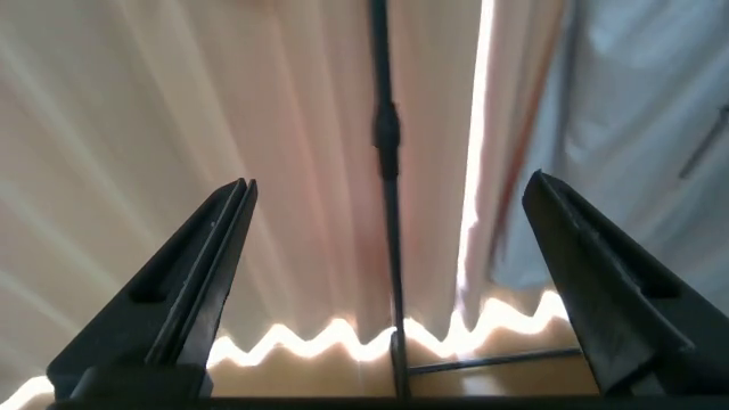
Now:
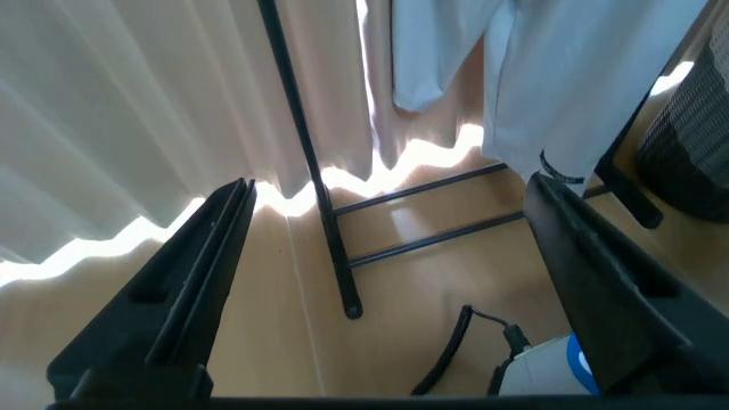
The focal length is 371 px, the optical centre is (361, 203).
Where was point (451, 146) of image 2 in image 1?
[533, 313]
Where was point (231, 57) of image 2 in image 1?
[346, 249]
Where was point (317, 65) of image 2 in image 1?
[418, 253]
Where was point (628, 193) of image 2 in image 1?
out of view
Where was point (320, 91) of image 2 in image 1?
[416, 270]
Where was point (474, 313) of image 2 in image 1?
out of view
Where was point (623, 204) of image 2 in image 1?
out of view
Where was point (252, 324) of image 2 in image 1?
out of view
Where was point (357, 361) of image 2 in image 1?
out of view
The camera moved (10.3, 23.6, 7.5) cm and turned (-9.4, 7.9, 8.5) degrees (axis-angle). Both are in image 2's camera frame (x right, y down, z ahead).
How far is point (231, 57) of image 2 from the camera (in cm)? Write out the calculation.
Same point in image 1: (346, 249)
Lens distortion: small
Corrected for the turn = (346, 249) rotated by (9.4, -7.9, -8.5) degrees = (297, 194)
Disparity in y = 194 - 57 = 137 px
Pixels from centre = 194 - 203 = -9 px
Depth = (focal length * move down - pixels from centre * move ahead) / disparity = (371 * 23.6 - (-9) * 7.5) / 137 = (8755.6 - (-67.5)) / 137 = 8823.1 / 137 = 64.4 cm
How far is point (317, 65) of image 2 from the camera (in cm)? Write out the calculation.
Same point in image 1: (418, 253)
Lens distortion: small
Corrected for the turn = (418, 253) rotated by (9.4, -7.9, -8.5) degrees = (368, 187)
Disparity in y = 187 - 65 = 122 px
Pixels from centre = 187 - 203 = -16 px
Depth = (focal length * move down - pixels from centre * move ahead) / disparity = (371 * 23.6 - (-16) * 7.5) / 122 = (8755.6 - (-120)) / 122 = 8875.6 / 122 = 72.8 cm
